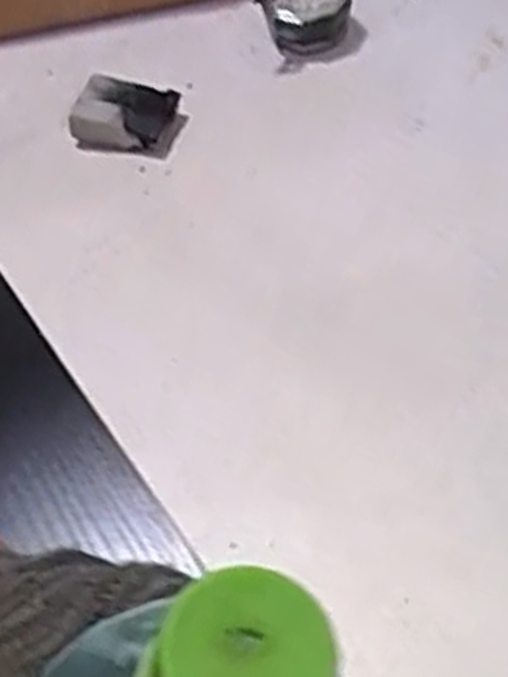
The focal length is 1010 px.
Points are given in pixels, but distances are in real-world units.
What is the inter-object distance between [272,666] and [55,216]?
0.613 meters

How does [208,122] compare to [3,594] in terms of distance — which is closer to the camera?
[3,594]

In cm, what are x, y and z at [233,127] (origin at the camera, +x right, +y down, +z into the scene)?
(-1.6, -16.7, 79.3)

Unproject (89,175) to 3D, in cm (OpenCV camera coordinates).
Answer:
(-12.5, -12.4, 77.2)

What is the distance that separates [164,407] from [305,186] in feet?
0.726

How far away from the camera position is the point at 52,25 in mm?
873

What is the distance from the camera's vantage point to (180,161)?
75.9 centimetres

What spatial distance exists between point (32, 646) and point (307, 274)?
409 mm

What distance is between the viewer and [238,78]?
836mm

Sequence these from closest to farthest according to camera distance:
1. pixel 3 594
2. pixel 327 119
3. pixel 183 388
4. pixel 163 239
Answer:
1. pixel 3 594
2. pixel 183 388
3. pixel 163 239
4. pixel 327 119

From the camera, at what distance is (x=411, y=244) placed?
680mm

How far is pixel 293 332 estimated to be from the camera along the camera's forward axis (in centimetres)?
63.5

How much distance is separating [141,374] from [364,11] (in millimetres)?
467

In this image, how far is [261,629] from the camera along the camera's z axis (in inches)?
6.47

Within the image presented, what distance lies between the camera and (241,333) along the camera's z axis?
2.098ft

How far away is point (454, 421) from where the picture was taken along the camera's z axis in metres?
0.555

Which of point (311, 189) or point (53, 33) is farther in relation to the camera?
point (53, 33)

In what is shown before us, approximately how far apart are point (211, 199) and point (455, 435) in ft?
0.906

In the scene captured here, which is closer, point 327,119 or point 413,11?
point 327,119

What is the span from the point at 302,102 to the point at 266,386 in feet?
1.001

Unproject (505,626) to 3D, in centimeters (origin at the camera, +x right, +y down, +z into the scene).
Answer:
(12.0, 13.7, 48.3)

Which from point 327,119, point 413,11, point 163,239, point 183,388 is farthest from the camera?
point 413,11

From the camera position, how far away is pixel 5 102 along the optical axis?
2.765 ft
